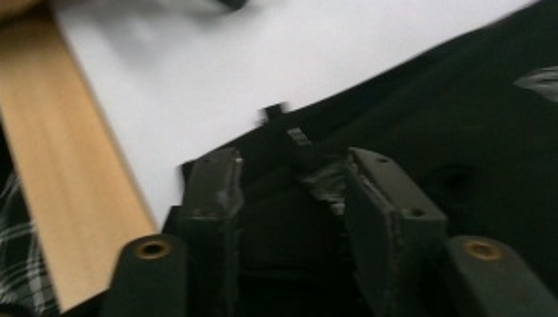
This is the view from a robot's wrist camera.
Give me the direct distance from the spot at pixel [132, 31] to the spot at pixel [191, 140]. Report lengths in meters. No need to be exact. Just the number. 0.08
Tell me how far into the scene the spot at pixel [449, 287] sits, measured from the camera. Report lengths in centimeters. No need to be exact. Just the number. 7
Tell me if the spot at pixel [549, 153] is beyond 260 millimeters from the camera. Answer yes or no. No
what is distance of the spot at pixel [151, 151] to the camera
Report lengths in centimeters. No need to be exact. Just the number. 18
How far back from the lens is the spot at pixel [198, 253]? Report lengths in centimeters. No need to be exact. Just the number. 7
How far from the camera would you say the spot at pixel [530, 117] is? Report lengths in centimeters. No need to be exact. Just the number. 17
